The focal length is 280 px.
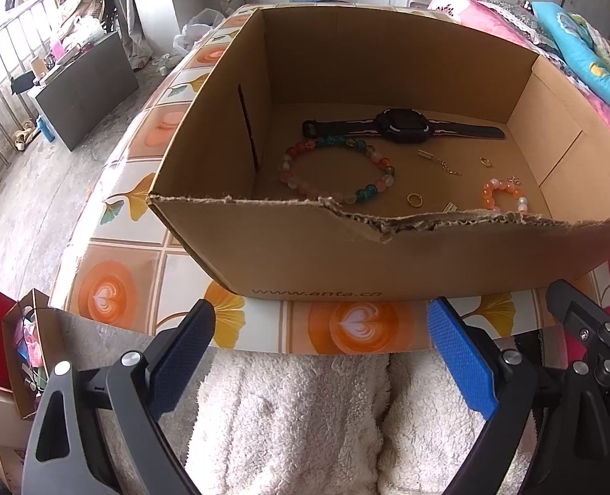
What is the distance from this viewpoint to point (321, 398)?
178 mm

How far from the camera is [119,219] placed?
0.697 feet

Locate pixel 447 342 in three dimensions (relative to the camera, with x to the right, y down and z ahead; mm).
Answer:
(51, 36, 88)

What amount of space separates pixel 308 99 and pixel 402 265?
231mm

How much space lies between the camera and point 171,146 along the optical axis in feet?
0.29

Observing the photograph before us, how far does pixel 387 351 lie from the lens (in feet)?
0.54

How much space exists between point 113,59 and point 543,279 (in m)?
1.72

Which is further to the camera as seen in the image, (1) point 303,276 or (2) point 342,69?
(2) point 342,69

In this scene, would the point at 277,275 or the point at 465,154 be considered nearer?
the point at 277,275

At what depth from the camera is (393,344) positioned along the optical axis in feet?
0.54

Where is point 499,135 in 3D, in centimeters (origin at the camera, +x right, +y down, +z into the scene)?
(22.6, -12.7, 24.5)

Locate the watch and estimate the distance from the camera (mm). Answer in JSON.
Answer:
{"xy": [400, 126], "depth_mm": 233}

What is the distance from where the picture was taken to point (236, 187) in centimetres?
17.6

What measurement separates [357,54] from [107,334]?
2.853 feet

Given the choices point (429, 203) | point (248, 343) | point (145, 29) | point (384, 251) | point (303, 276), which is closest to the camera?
point (384, 251)

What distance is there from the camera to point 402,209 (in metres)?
0.21

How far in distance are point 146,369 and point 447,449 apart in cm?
22.8

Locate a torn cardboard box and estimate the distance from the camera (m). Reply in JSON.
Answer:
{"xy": [321, 251], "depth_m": 0.103}

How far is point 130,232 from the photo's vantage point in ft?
0.68
